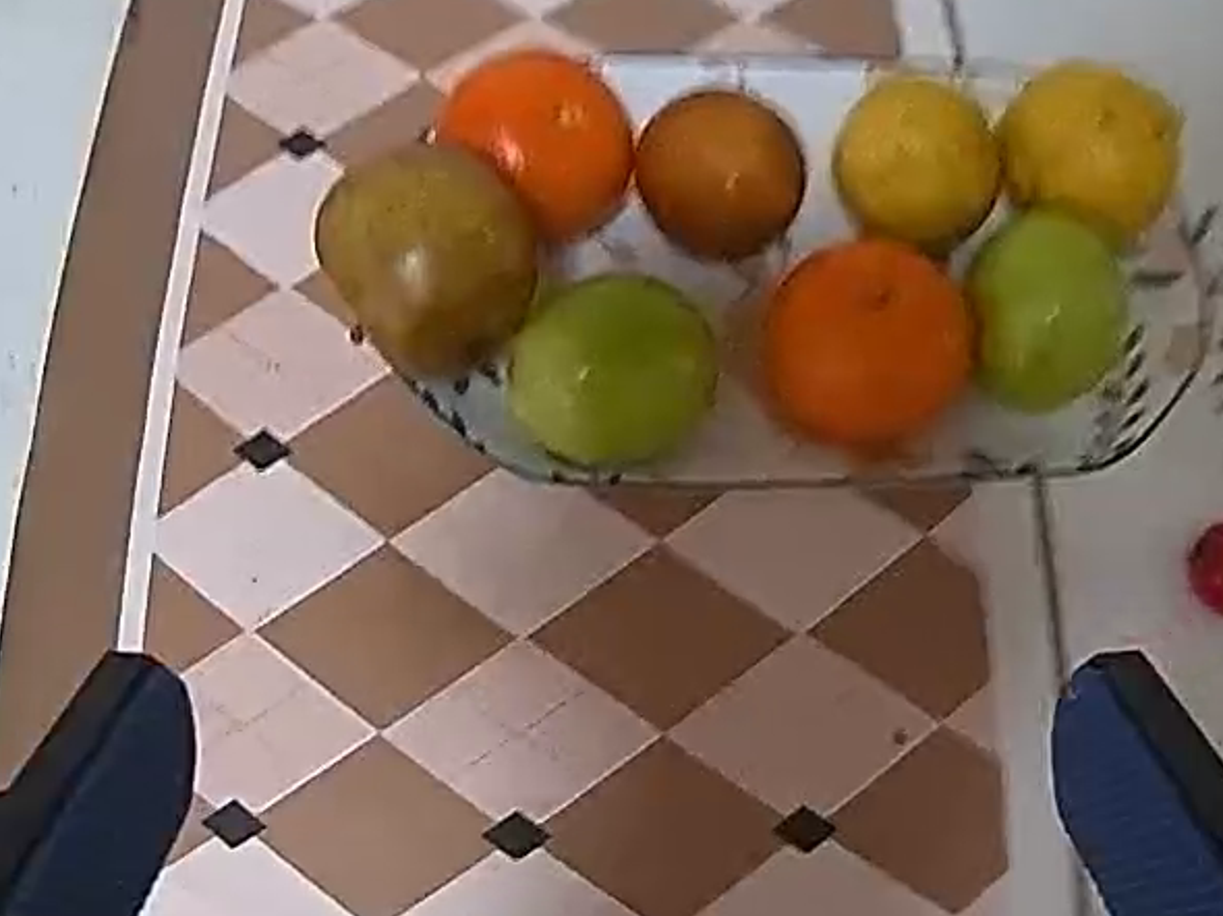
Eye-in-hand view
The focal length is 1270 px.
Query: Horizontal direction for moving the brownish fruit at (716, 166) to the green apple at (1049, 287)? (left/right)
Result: Right
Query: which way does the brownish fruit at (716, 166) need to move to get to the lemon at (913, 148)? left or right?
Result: Right
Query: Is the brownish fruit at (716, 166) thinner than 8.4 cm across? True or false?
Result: True
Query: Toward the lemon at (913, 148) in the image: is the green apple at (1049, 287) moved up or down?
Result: Up
